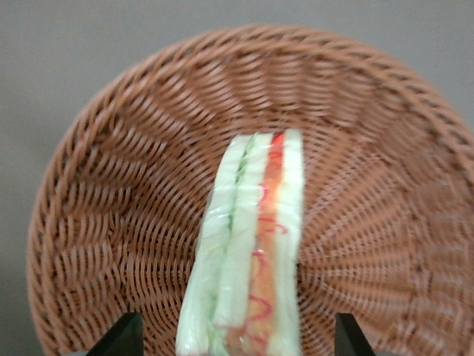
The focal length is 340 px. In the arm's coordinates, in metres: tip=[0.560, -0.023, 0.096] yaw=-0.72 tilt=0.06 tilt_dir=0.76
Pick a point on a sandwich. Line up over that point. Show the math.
Sandwich: at (246, 260)
Going straight down, the gripper lands at: (241, 319)
Offset right in the picture ≈ 0.004 m
Offset up in the picture ≈ 0.032 m
Picture right, in the arm's axes = (cos(yaw), sin(yaw)) = (cos(-0.72), sin(-0.72)) = (0.752, -0.659)
Picture up, in the arm's axes = (-sin(yaw), cos(yaw)) = (0.659, 0.752)
Move = offset right × picture right + offset up × picture up = 0.004 × (0.752, -0.659) + 0.032 × (0.659, 0.752) = (0.024, 0.021) m
Target = tip + move = (0.560, -0.023) + (0.024, 0.021) = (0.584, -0.002) m
Length of the move = √(0.024² + 0.021²) = 0.032 m
Lined up to begin with (within 0.02 m)? 0.032 ≥ 0.02, so no
